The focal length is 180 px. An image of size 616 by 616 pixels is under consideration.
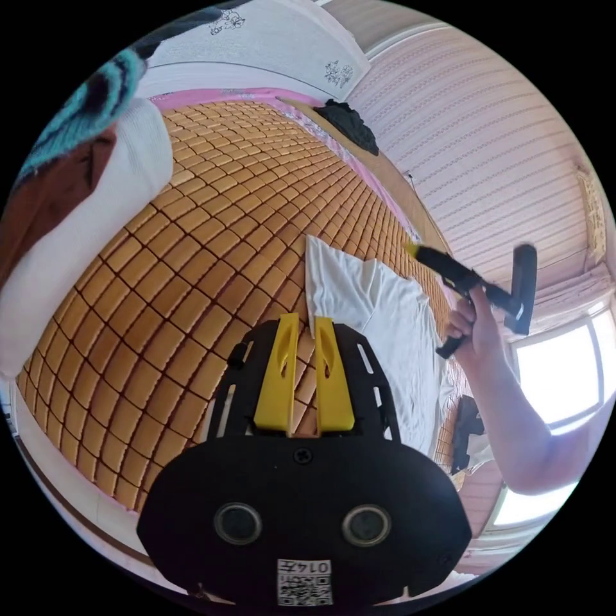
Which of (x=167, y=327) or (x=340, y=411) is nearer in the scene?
(x=340, y=411)

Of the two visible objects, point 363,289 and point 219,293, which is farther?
point 363,289

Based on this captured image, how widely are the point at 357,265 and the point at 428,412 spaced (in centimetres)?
39.8

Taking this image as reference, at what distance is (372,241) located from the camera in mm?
368

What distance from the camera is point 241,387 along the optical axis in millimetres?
70

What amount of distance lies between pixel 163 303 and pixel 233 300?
0.068 metres

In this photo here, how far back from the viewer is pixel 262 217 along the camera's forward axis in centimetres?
21.5

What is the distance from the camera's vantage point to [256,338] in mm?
95

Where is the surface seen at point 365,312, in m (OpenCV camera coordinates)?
(0.087, -0.004, 0.281)

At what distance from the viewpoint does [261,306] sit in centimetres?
18.6

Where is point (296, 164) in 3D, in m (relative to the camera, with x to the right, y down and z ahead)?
(-0.029, -0.309, 0.297)

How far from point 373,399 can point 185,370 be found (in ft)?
0.486

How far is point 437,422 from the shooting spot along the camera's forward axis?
378 mm

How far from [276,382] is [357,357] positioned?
4.1cm

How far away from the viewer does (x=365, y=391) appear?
7.1cm

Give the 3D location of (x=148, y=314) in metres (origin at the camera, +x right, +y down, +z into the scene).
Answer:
(-0.143, 0.000, 0.120)

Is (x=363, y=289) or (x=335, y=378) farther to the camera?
(x=363, y=289)

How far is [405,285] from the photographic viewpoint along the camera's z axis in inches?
15.74

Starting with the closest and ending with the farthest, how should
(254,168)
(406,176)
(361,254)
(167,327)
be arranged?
1. (167,327)
2. (254,168)
3. (361,254)
4. (406,176)

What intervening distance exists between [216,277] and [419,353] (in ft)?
1.406

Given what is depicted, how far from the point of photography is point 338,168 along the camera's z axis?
40.8 centimetres

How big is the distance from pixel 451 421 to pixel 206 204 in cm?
89.4

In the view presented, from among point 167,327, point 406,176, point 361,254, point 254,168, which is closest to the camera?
point 167,327
